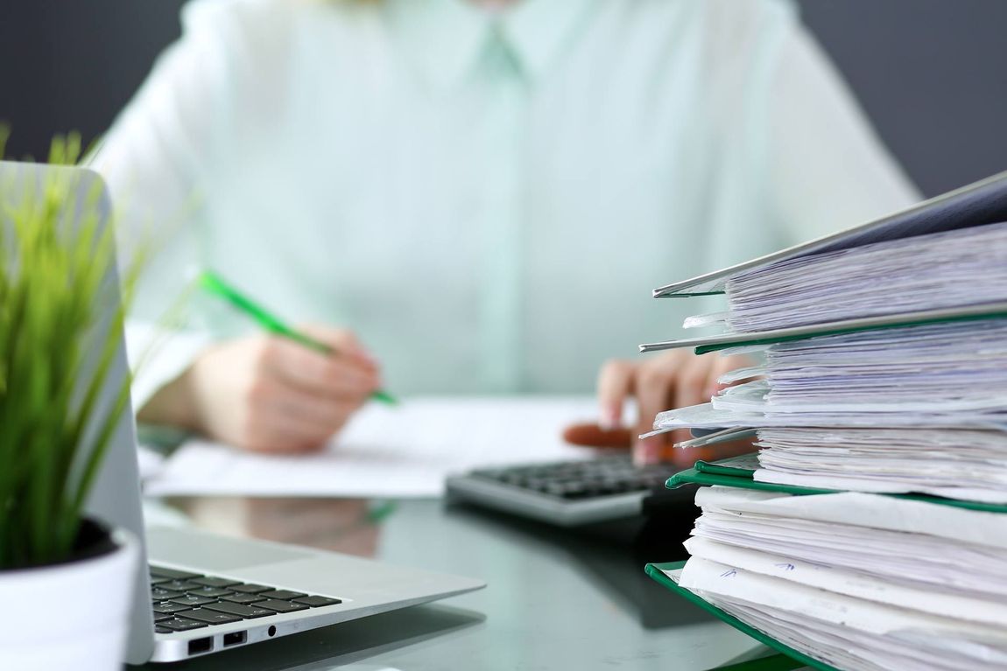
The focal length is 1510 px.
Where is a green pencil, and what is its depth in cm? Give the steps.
Location: (270, 321)
Edge pixels: (200, 275), (397, 401)
Apparent size = √((397 − 200)² + (401 − 275)²) = 234 px
Real size ≈ 15.5 cm
Distance from the camera = focal length × real size / apparent size = 1510 × 15.5 / 234 = 100.0 cm
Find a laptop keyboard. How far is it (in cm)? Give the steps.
Location: (219, 601)
Edge pixels: (152, 598), (340, 603)
Apparent size = √((340 − 152)² + (603 − 598)²) = 188 px
Real size ≈ 7.0 cm
Distance from the camera = focal length × real size / apparent size = 1510 × 7.0 / 188 = 56.2 cm
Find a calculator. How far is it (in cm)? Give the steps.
Location: (572, 489)
Edge pixels: (447, 489), (691, 491)
Apparent size = √((691 − 447)² + (491 − 489)²) = 244 px
Real size ≈ 12.1 cm
Distance from the camera = focal length × real size / apparent size = 1510 × 12.1 / 244 = 74.9 cm
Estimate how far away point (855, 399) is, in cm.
52.6
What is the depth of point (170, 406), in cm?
108.8
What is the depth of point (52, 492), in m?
0.454
